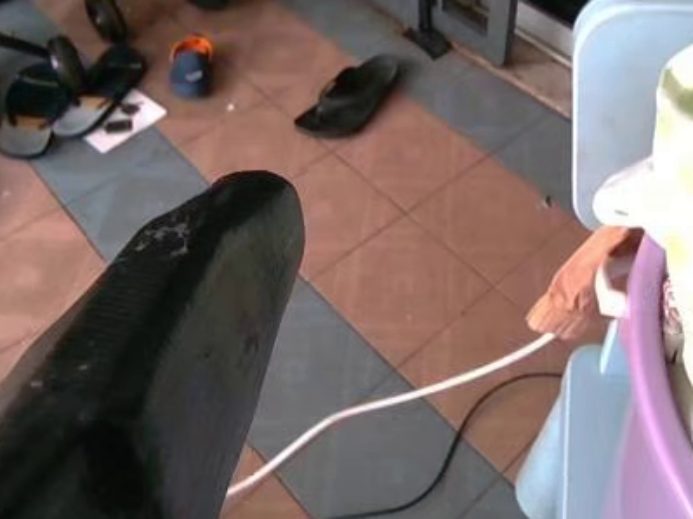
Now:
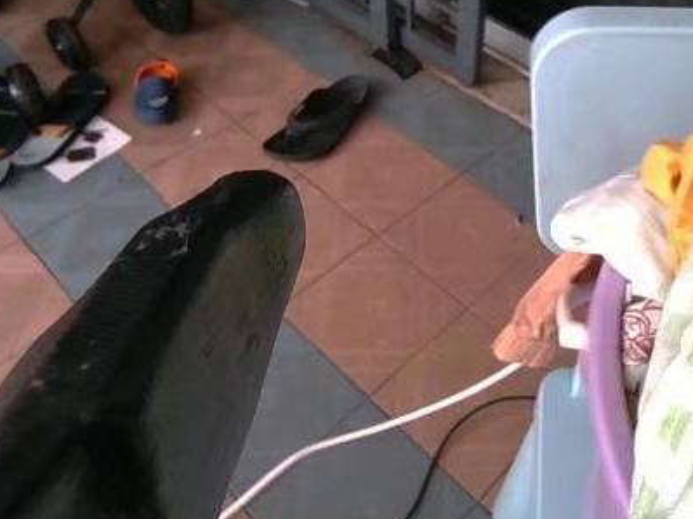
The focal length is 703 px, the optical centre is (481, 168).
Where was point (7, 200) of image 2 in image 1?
[48, 169]
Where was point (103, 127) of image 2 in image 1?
[139, 100]
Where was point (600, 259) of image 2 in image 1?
[640, 232]
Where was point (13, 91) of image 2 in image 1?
[54, 62]
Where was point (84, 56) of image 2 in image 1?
[121, 30]
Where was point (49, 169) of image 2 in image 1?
[88, 139]
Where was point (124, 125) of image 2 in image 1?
[159, 99]
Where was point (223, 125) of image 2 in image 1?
[256, 101]
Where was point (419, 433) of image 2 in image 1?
[444, 406]
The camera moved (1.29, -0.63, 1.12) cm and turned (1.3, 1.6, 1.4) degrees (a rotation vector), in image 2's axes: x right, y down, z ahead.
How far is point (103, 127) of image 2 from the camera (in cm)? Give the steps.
In image 1: (139, 100)
Lens distortion: small
With the camera's turn undone = (139, 100) rotated by (-1.3, -1.6, -1.4) degrees = (114, 124)
Disparity in x = 114 − 103 = 11 px
Pixels from centre = 114 − 481 = -367 px
Depth = (focal length × move right − pixels from centre × move ahead) ÷ disparity = (703 × 1.29 − (-367) × 1.12) ÷ 11 = (906.87 − (-411.04)) ÷ 11 = 1317.91 ÷ 11 = 119.8 cm
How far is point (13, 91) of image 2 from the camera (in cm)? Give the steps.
In image 1: (54, 62)
Lens distortion: too large to triangulate
Depth by eye ≈ 113.7 cm
